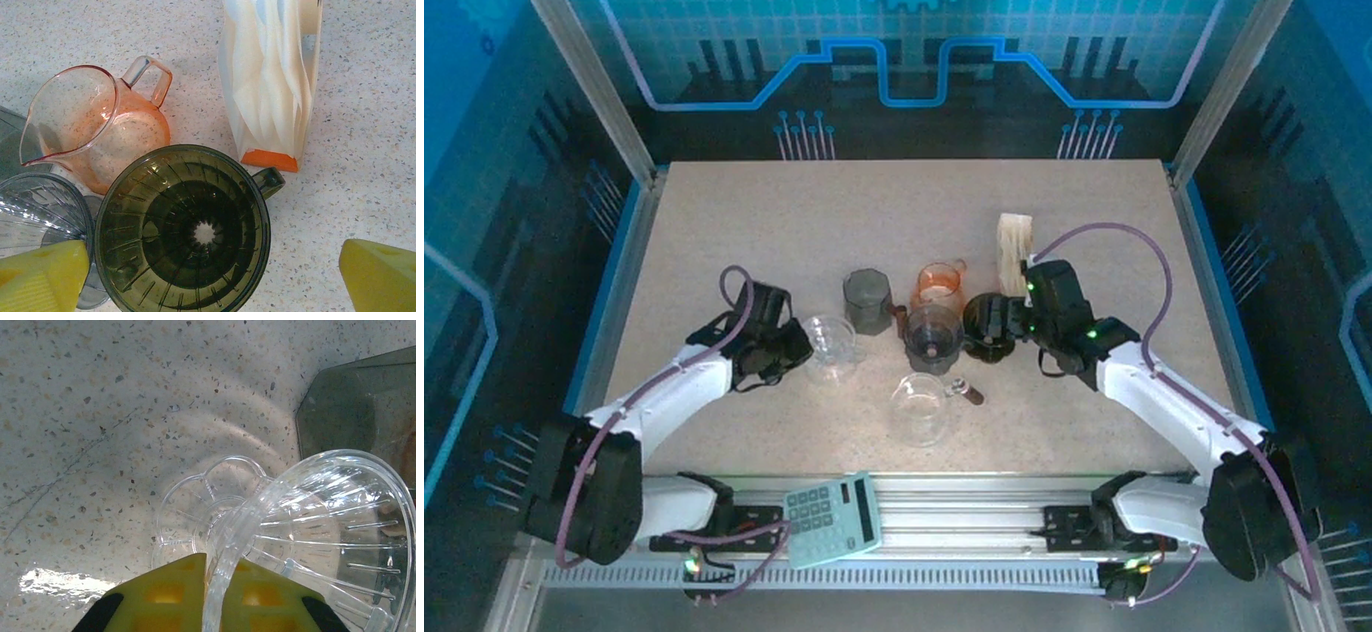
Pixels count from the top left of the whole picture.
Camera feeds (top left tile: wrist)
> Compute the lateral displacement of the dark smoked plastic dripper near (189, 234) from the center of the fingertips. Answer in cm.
1.9cm to the left
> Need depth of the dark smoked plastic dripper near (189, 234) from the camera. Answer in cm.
around 22.0cm
